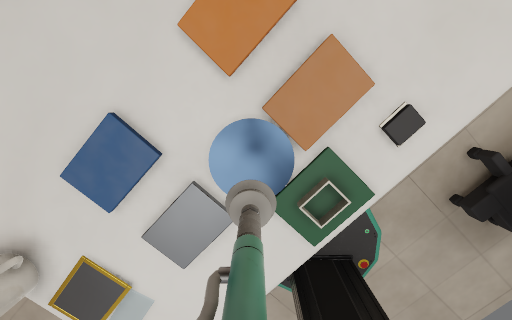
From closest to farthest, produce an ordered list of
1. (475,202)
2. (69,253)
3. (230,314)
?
(230,314) < (69,253) < (475,202)

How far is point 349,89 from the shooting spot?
11.37 inches

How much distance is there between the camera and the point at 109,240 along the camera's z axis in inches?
14.05

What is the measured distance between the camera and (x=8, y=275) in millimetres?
331

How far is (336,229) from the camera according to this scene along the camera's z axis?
35.4 centimetres

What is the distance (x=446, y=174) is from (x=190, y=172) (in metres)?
1.372

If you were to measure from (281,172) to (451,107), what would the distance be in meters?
0.261

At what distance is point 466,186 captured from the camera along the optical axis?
114.5 cm

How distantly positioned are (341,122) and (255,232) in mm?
239

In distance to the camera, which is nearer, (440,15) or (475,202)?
(440,15)

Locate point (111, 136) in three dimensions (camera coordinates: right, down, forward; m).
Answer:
(-0.206, -0.034, 0.303)

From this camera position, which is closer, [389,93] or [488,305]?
[389,93]

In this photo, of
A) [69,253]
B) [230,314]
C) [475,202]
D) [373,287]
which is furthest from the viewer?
[373,287]

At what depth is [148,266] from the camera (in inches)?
14.54

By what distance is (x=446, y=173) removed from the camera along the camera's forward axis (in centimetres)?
112.8

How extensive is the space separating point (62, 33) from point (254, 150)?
11.79 inches

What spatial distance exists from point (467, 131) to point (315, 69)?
1.268 meters

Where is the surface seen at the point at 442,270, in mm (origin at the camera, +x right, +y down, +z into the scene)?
(1116, 661, 1273)

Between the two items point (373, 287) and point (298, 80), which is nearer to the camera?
point (298, 80)

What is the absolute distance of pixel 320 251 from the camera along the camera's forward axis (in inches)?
37.46

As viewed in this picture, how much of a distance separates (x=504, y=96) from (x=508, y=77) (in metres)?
1.147

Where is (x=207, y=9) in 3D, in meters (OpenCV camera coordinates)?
(-0.061, -0.188, 0.266)

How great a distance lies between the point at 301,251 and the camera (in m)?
0.363
